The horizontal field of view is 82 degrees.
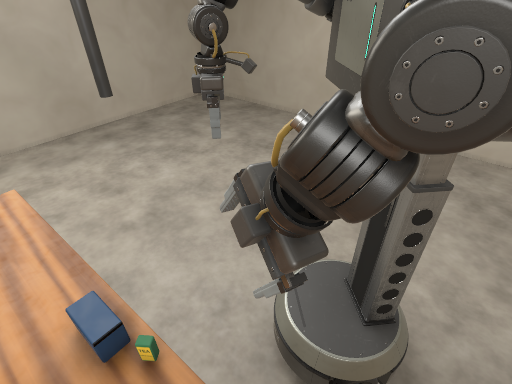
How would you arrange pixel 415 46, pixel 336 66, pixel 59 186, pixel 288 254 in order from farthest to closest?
pixel 59 186
pixel 336 66
pixel 288 254
pixel 415 46

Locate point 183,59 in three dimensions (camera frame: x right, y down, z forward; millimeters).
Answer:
(-1021, -1867, 4113)

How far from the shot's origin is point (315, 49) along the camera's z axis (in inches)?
128.63

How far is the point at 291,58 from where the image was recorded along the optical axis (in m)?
3.502

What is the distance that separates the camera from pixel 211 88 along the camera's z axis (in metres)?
0.607

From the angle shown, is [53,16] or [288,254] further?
[53,16]

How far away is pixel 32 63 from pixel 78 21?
0.807m

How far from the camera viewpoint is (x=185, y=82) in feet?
14.028

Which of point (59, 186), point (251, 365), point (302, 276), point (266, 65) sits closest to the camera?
point (302, 276)

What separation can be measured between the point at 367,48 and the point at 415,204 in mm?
455

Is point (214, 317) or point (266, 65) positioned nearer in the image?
point (214, 317)

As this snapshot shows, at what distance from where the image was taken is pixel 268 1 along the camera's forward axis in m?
3.362

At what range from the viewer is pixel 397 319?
117.3 cm

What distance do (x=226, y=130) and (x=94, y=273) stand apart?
289.4 cm

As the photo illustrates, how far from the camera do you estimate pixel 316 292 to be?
1280 millimetres

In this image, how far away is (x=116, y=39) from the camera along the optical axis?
334.0 cm

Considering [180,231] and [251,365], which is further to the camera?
[180,231]

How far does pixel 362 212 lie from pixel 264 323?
4.576 feet

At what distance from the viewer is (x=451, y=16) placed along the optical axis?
0.120 m

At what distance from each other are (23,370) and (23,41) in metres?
3.339

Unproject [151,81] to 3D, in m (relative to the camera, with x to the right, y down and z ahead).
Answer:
(-1.380, -1.460, 3.856)

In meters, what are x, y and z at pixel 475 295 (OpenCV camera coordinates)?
(1.168, 0.551, 1.553)

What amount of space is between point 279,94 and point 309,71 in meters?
0.538
